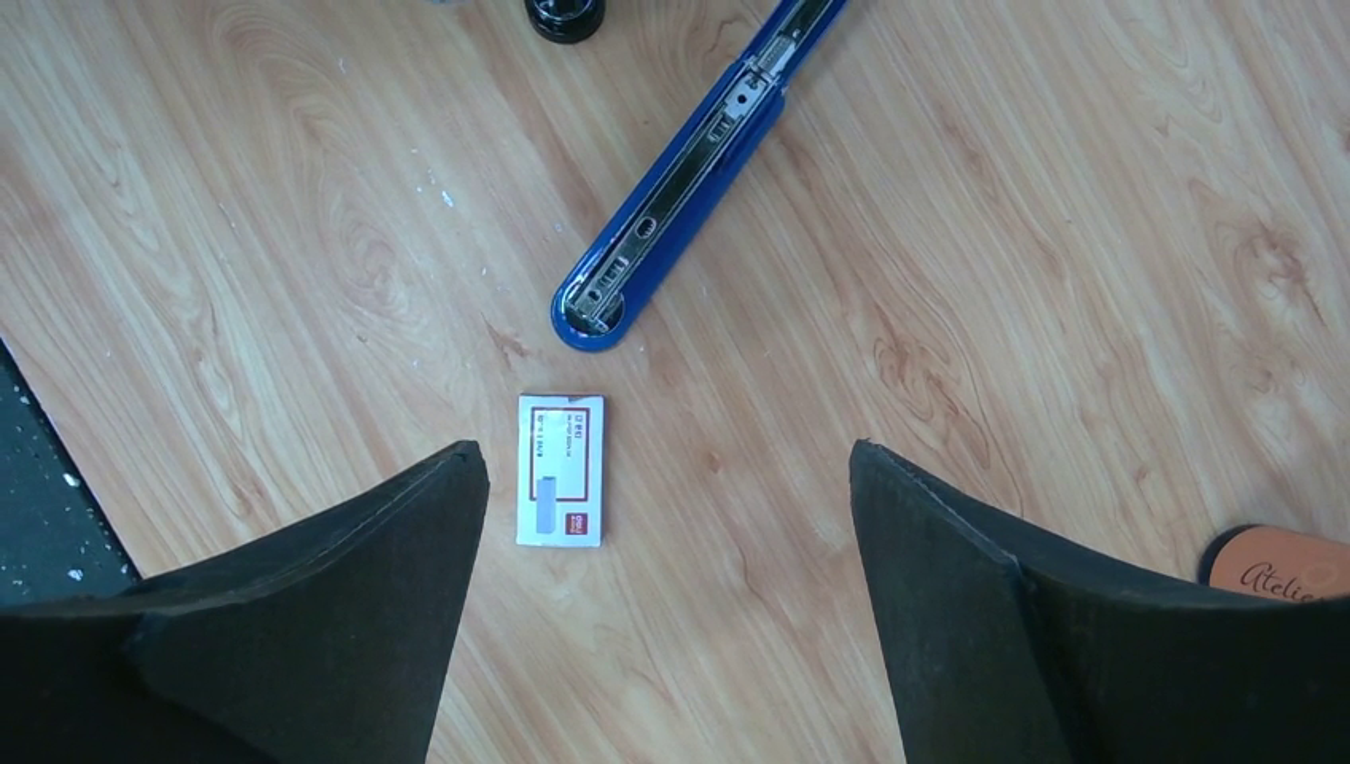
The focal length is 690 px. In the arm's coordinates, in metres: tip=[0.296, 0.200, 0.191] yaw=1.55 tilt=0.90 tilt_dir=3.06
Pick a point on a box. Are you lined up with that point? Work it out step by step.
Box: pixel (559, 489)
Going straight down, the gripper lands at: (632, 423)
Gap right in the picture ≈ -0.033 m
Gap up in the picture ≈ -0.029 m
Picture right, in the arm's axes = (cos(yaw), sin(yaw)) = (cos(1.55), sin(1.55)) = (0.021, 1.000)
Picture up, in the arm's axes = (-sin(yaw), cos(yaw)) = (-1.000, 0.021)
Move = gap right × picture right + gap up × picture up = -0.033 × (0.021, 1.000) + (-0.029) × (-1.000, 0.021) = (0.028, -0.034) m
Goal = tip + move = (0.296, 0.200) + (0.028, -0.034) = (0.324, 0.166) m
Length of the move = √(0.028² + (-0.034)²) = 0.044 m
Lined up (within 0.02 m)? 0.044 ≥ 0.02, so no
